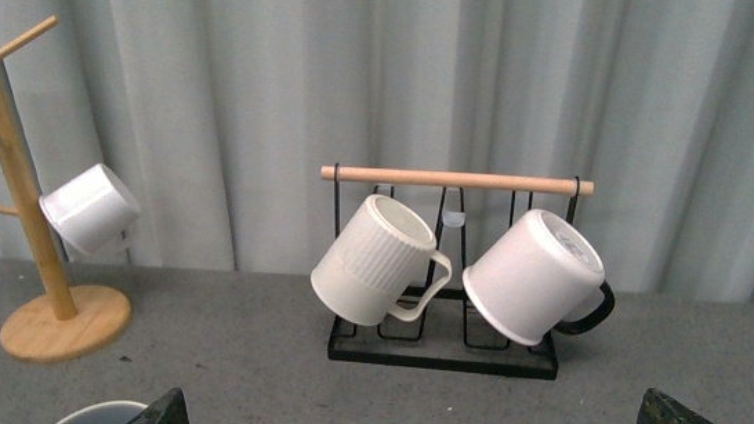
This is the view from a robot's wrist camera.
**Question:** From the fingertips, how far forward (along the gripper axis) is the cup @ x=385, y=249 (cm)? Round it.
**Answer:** about 34 centimetres

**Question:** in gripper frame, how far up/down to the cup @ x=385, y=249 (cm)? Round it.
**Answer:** 14 centimetres down

